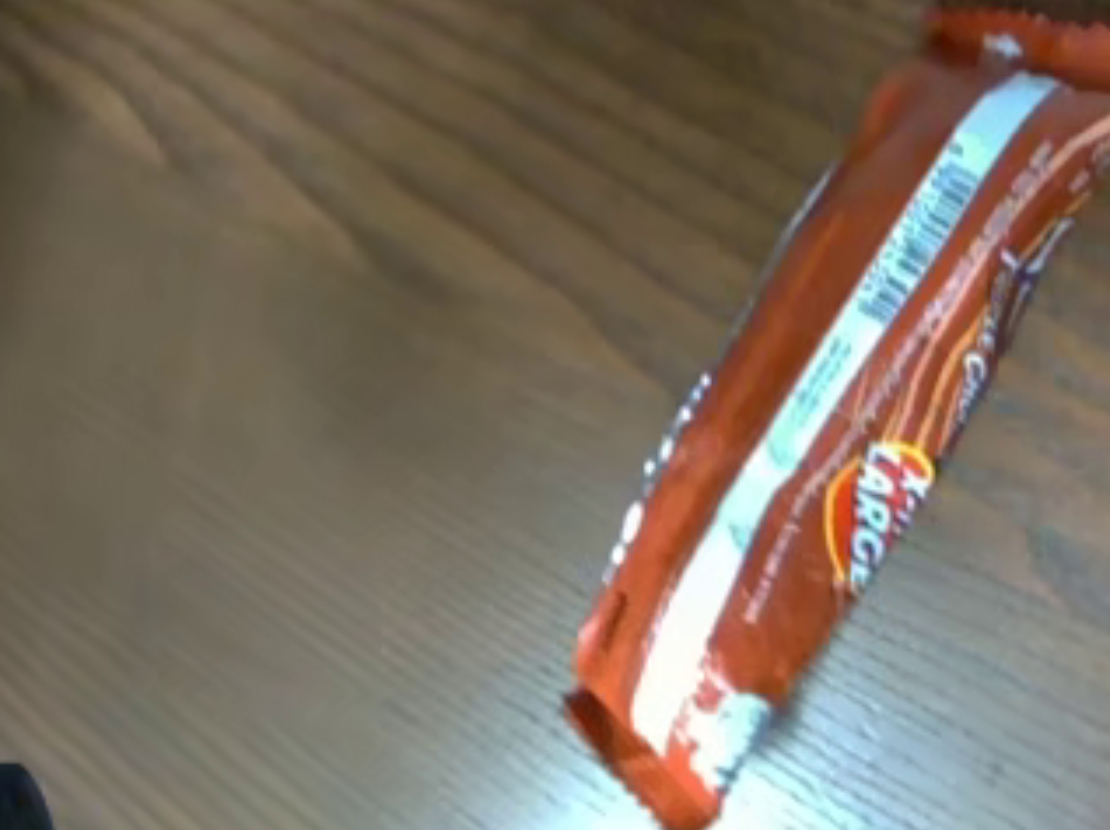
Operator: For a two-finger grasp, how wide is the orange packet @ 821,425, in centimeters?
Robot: 4.9 cm
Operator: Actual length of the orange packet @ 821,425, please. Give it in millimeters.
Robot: 172 mm
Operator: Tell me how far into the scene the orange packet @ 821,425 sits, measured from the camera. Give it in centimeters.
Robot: 21.7 cm
